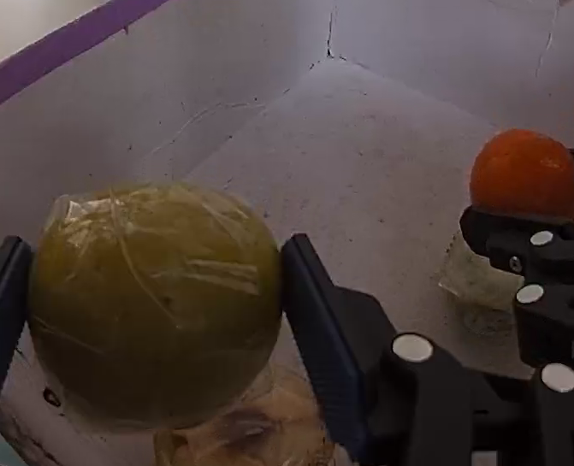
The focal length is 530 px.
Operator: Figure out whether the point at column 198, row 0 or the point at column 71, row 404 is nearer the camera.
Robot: The point at column 71, row 404.
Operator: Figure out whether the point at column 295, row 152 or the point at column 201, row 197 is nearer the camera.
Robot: The point at column 201, row 197.
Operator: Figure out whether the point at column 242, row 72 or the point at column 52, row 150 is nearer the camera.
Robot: The point at column 52, row 150.
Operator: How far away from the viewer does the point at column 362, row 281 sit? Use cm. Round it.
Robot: 26 cm.
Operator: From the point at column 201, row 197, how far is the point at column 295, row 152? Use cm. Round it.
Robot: 20 cm.
